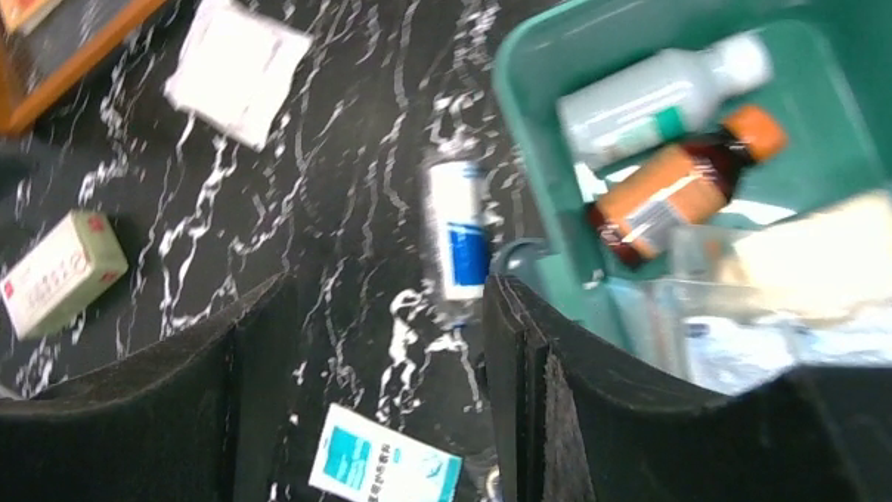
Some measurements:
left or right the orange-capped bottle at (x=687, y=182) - Right
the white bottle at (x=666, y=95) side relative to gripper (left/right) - Right
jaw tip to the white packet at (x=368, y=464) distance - 284 mm
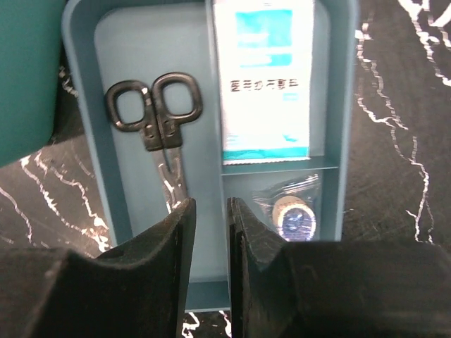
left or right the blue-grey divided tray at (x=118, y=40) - Left
